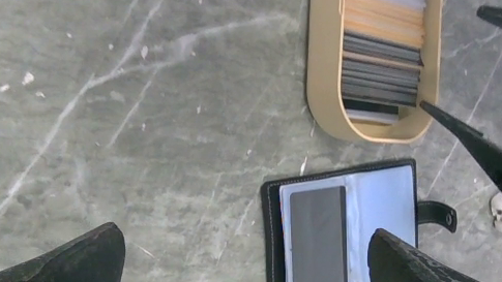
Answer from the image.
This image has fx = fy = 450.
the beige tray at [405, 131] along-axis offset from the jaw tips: 7 in.
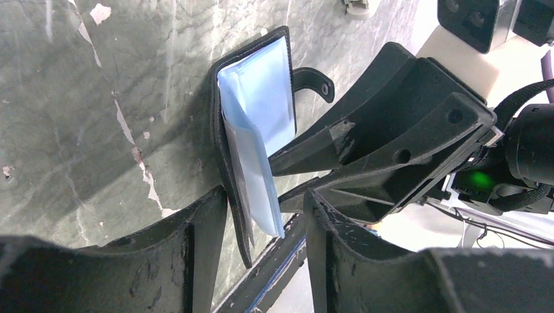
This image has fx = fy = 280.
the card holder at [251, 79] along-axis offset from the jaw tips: 3 in.
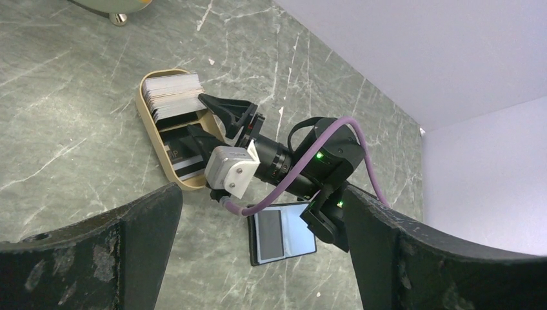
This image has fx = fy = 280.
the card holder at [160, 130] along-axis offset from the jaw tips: 8 in.
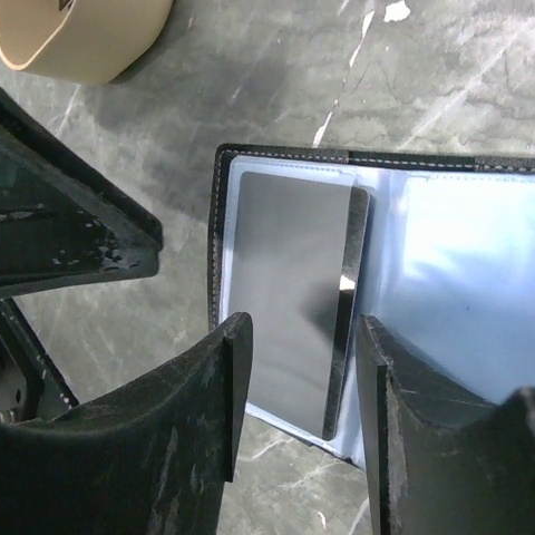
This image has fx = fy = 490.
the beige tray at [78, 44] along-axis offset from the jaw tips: 5 in.
